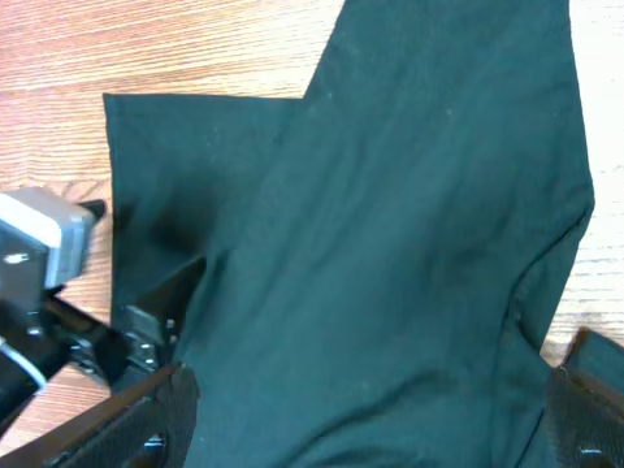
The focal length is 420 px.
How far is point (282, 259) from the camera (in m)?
0.342
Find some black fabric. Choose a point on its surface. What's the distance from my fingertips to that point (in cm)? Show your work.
Where the fingertips would meet: at (368, 387), depth ≈ 9.5 cm
Black fabric: at (411, 195), depth ≈ 31.0 cm
Ahead = object depth - fingertip depth = 31.0 - 9.5 = 21.5 cm
Right of the fingertips ≈ 3.1 cm
Down from the fingertips ≈ -6.2 cm
Total distance = √(ahead² + right² + down²) = √(21.5² + 3.1² + (-6.2)²) = 22.6 cm
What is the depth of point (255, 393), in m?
0.360
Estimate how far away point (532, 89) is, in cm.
28.3
